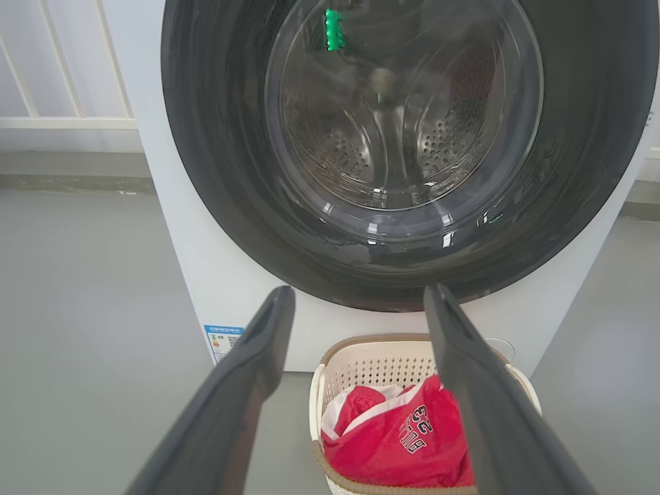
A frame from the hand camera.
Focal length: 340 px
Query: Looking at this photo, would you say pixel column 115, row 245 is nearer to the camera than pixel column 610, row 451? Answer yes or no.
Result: No.
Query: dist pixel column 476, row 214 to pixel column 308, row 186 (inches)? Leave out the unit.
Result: 8.8
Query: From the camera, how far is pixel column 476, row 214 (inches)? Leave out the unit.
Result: 16.7
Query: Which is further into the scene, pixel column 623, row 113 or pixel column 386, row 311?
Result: pixel column 386, row 311
